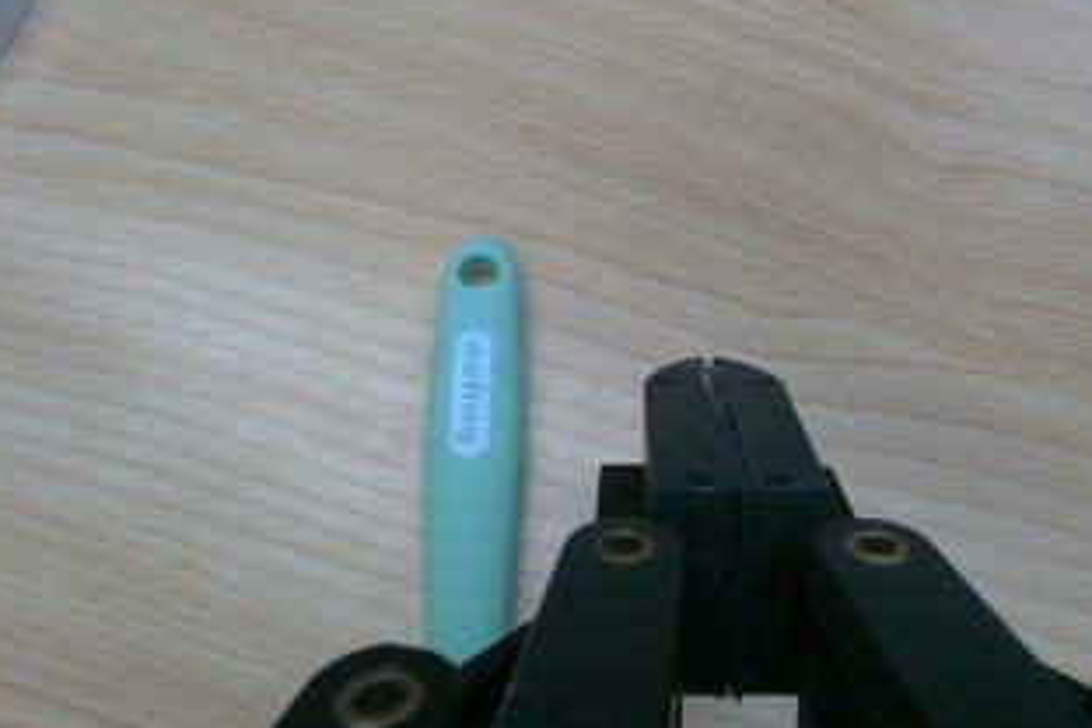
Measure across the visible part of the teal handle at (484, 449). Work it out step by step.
Real span ≈ 1.7 cm
Edges: (425, 449), (519, 449)
Span in pixels = 519 − 425 = 94 px
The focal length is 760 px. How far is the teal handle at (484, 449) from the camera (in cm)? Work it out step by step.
Depth = focal length × real span ÷ span in pixels = 760 × 1.7 ÷ 94 = 13.7 cm
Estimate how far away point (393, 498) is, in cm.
13.9
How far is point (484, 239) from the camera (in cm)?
15.5
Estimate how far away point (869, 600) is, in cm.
6.3
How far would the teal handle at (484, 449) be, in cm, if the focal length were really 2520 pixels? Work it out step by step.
Depth = focal length × real span ÷ span in pixels = 2520 × 1.7 ÷ 94 = 45.6 cm
